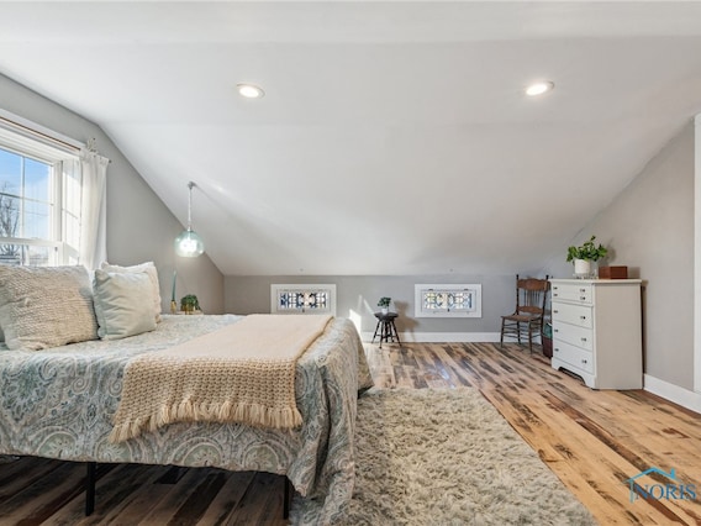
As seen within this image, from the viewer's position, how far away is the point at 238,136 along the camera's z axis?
271cm

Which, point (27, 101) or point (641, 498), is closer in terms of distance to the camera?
point (641, 498)

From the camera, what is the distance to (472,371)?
3.36 metres

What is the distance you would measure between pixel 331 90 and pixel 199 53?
0.76m

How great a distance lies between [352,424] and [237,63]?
200 cm

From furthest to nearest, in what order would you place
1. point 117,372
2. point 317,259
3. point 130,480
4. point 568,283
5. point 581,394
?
point 317,259, point 568,283, point 581,394, point 130,480, point 117,372

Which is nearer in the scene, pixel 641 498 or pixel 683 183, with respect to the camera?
pixel 641 498

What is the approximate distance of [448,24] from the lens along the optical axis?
4.91 feet

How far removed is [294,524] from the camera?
1.36m

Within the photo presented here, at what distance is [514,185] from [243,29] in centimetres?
264

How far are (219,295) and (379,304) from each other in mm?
2349

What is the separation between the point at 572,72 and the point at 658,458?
226 centimetres

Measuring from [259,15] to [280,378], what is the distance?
62.8 inches

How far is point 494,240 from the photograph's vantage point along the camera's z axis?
155 inches

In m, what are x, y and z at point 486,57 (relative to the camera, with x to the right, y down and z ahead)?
(0.75, -1.12, 1.74)

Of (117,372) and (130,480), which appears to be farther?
(130,480)

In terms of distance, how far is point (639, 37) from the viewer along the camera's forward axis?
1.57m

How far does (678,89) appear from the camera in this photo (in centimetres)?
203

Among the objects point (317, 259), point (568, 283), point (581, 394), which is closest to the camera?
point (581, 394)

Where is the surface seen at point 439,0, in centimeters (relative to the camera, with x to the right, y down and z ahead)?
(38, -111, 136)

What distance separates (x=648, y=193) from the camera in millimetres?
2775

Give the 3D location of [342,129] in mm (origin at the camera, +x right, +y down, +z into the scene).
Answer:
(-57, -1066, 2594)

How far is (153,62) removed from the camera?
189cm
